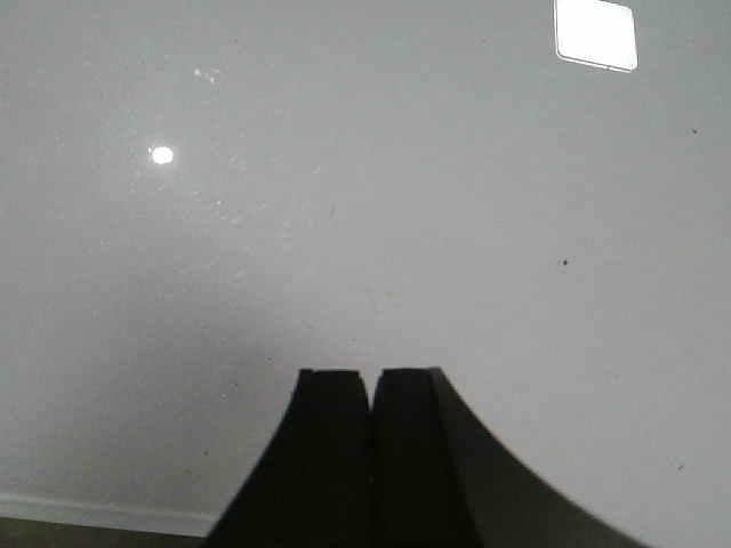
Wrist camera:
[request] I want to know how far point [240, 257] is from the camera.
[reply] 32.4 centimeters
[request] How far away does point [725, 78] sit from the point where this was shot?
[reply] 44.4 centimeters
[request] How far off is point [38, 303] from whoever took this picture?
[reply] 29.8 centimeters
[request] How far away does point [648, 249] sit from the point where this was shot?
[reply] 37.0 centimeters
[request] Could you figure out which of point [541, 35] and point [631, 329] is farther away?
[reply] point [541, 35]
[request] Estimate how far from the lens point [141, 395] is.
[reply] 28.8 centimeters
